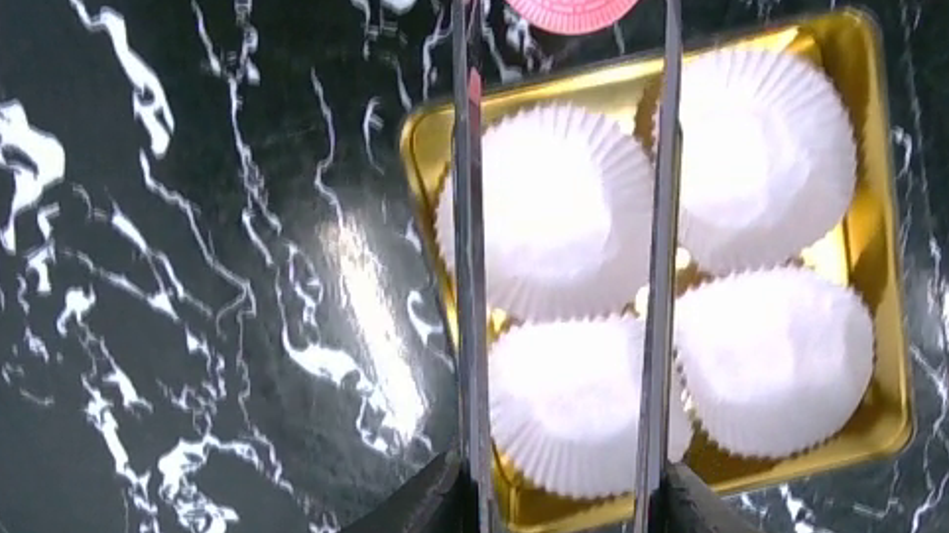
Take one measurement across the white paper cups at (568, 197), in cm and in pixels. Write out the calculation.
Physical span ≈ 8.1 cm
Opposite edges: (568, 105), (568, 317)
Span in pixels = 317 − 105 = 212 px
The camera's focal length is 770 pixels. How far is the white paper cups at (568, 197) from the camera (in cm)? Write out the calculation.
Distance = focal length × physical span / span in pixels = 770 × 8.1 / 212 = 29.4 cm
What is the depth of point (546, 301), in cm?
31.0
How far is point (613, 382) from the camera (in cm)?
32.3
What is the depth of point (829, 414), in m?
0.333
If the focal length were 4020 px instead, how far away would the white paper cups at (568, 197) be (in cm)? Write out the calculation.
Distance = focal length × physical span / span in pixels = 4020 × 8.1 / 212 = 153.6 cm
